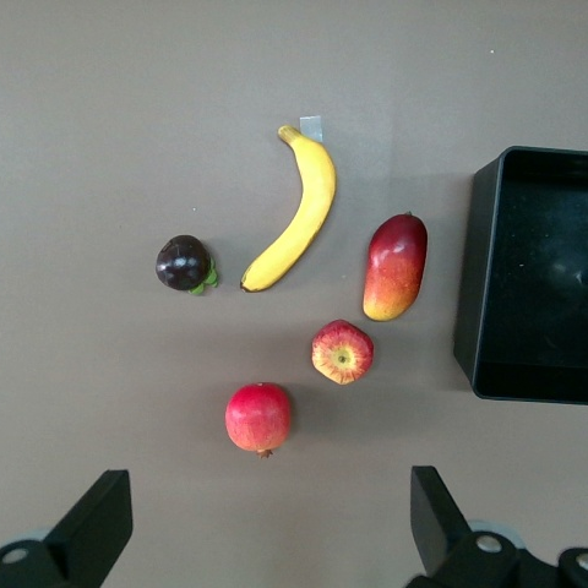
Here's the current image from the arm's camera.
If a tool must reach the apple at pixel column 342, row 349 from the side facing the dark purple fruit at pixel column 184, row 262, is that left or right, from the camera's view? left
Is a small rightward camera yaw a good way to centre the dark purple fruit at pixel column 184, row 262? no
